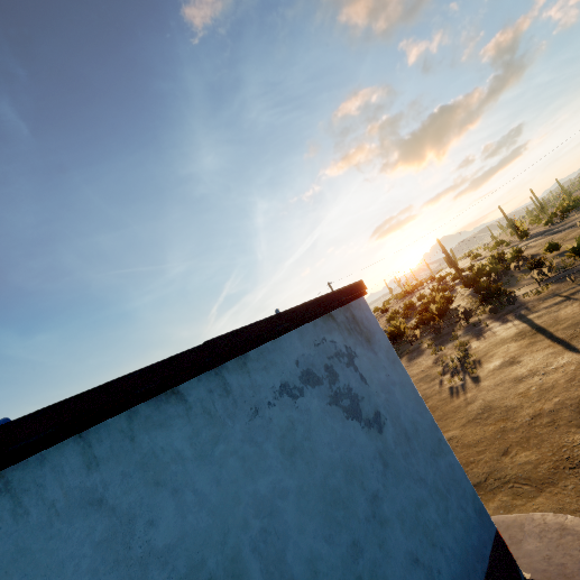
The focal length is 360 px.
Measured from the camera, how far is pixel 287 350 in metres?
4.37

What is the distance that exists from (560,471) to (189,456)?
7.46 meters

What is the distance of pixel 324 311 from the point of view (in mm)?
5032

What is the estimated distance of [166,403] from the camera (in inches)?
128

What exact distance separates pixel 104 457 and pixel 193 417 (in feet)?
2.40

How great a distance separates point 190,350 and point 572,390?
10.5 metres

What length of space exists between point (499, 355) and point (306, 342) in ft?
46.6

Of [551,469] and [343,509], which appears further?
[551,469]

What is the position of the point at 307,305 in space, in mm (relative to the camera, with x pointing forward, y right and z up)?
(4825, 260, -222)

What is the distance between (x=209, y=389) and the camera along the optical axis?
3.54 meters

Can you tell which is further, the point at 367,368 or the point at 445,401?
the point at 445,401

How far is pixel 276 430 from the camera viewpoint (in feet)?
12.4

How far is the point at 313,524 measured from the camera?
11.7 ft

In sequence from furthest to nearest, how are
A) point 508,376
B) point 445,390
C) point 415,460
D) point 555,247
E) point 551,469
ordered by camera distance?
1. point 555,247
2. point 445,390
3. point 508,376
4. point 551,469
5. point 415,460

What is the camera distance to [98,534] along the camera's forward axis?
2.59m

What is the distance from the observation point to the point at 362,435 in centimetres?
448

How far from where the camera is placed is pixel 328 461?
3.99 metres

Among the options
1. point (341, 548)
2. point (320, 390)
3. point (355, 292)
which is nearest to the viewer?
point (341, 548)

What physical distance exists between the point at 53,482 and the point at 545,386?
12150mm

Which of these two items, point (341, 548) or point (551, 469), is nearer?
point (341, 548)

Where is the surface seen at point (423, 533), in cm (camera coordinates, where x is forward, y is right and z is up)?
(435, 165, -299)

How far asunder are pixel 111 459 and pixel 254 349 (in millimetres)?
1667

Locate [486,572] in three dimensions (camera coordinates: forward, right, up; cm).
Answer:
(470, 264, -379)
